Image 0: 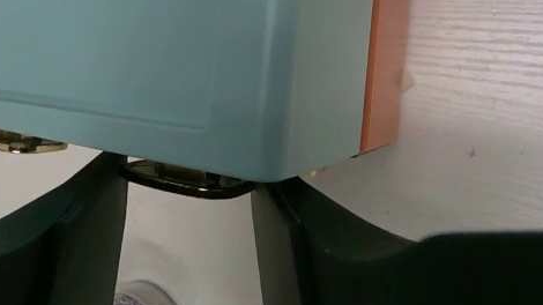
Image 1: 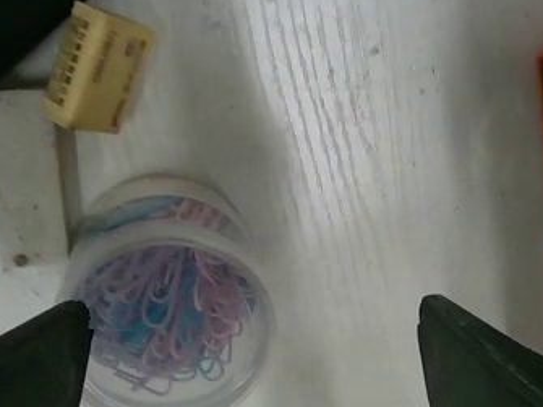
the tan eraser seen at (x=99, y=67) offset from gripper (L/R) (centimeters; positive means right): -4.2
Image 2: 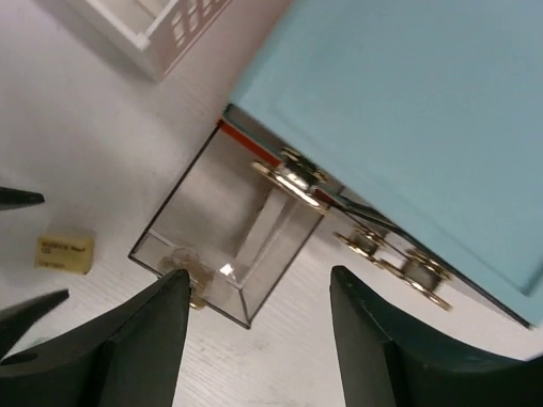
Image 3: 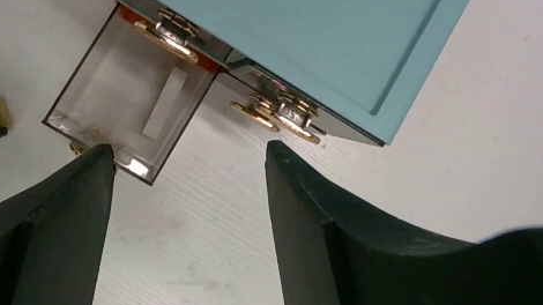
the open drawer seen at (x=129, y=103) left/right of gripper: left
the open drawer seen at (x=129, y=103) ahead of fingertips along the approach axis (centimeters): 14.0
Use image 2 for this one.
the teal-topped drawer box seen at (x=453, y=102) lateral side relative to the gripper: right
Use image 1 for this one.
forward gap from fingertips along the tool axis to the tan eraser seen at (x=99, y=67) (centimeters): 6.4
